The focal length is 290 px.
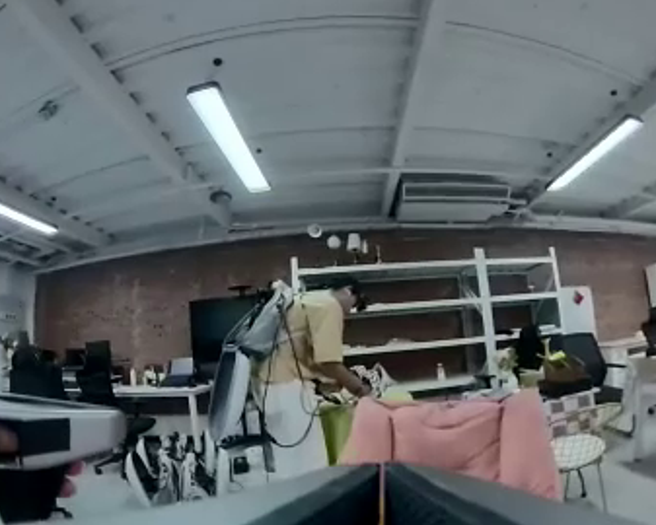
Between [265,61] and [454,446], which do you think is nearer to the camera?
[454,446]

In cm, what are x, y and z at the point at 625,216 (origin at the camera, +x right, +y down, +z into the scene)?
(453.8, -95.7, 323.2)

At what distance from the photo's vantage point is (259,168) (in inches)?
93.31

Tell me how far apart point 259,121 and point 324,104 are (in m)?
0.54

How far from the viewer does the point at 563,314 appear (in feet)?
8.62

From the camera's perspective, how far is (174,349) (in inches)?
136.22

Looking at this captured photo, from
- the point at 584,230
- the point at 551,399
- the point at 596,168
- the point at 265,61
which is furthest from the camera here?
the point at 584,230

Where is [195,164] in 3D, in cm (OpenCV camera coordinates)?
(-128.0, -95.9, 282.2)

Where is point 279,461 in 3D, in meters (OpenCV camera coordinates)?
(-0.276, 0.959, 1.256)

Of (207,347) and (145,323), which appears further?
(145,323)

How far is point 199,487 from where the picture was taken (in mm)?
1530

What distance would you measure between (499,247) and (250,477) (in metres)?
3.86

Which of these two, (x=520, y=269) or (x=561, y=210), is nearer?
(x=520, y=269)

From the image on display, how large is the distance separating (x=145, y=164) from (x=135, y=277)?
172.3 cm

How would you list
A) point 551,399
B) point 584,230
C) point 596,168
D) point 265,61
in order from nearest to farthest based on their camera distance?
1. point 551,399
2. point 265,61
3. point 596,168
4. point 584,230

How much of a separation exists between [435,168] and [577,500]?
9.582ft

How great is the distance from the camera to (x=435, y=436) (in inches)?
30.26

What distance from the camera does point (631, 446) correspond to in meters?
1.23

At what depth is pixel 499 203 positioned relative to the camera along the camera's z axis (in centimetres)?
303.7

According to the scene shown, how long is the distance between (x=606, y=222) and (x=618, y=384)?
2364 millimetres

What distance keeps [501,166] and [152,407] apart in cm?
497.8

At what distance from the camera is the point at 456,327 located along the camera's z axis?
10.522ft

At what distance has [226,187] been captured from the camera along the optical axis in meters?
3.29
